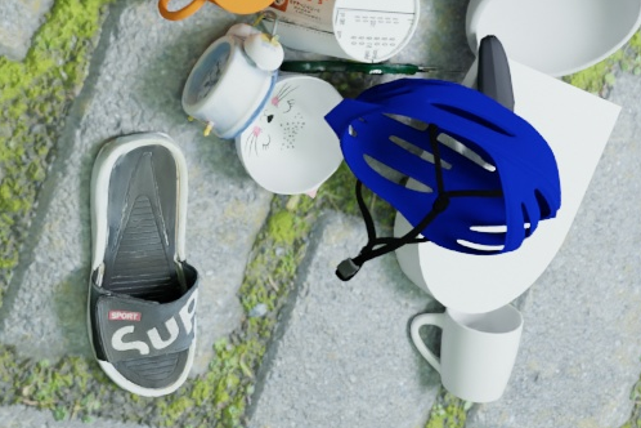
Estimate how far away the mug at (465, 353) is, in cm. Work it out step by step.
Edges: (408, 331), (522, 331)
True size across the view ≈ 12.2 cm
Size in the image = 522 − 408 = 114 px
Focal length ≈ 1180 px
Depth = focal length × true size ÷ size in the image = 1180 × 12.2 ÷ 114 = 126.3 cm
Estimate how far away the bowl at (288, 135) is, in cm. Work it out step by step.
Edges: (290, 74), (290, 195)
True size across the view ≈ 11.4 cm
Size in the image = 195 − 74 = 121 px
Depth = focal length × true size ÷ size in the image = 1180 × 11.4 ÷ 121 = 111.2 cm
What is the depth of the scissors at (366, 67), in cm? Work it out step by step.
Edges: (280, 66), (432, 68)
True size across the view ≈ 14.6 cm
Size in the image = √((432 − 280)² + (68 − 66)²) = 152 px
Depth = focal length × true size ÷ size in the image = 1180 × 14.6 ÷ 152 = 113.3 cm
